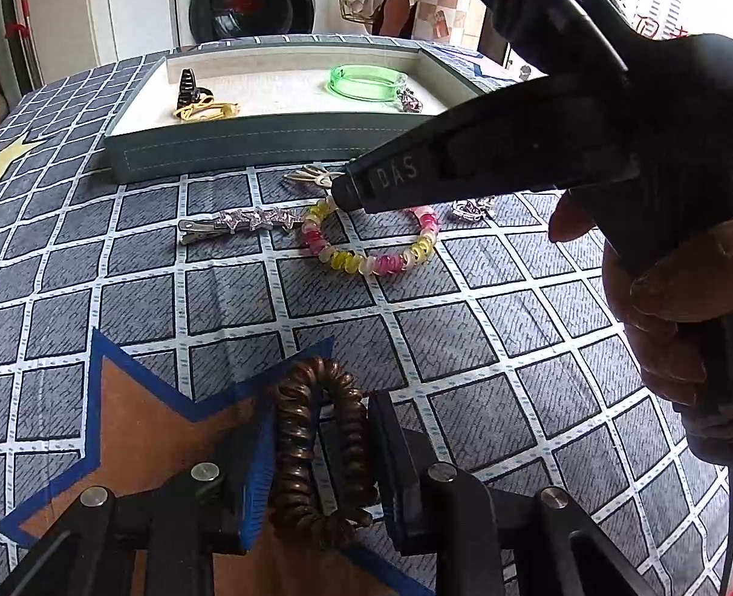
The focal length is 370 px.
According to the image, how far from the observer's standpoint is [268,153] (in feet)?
0.700

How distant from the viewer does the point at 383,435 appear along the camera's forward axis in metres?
0.093

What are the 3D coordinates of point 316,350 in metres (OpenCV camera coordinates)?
(-0.019, 0.020, 0.141)

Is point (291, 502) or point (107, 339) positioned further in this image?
point (107, 339)

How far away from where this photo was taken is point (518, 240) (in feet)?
0.675

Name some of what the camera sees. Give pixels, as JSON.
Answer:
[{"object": "brown spiral hair tie", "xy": [320, 435]}]

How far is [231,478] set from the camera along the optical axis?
0.237 feet

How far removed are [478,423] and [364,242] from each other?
0.101m

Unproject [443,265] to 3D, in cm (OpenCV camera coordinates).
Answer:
(3.8, -1.6, 18.3)

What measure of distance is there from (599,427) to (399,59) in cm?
40.6

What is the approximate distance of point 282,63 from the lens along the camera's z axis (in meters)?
0.338

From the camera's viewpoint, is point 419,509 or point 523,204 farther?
point 523,204

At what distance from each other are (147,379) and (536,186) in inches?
5.55

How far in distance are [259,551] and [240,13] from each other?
1508 mm

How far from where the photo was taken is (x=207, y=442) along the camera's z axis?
11.4cm

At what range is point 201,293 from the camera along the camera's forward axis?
0.152 m

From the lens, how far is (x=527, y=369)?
15.1cm

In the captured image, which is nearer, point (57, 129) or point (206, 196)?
point (206, 196)
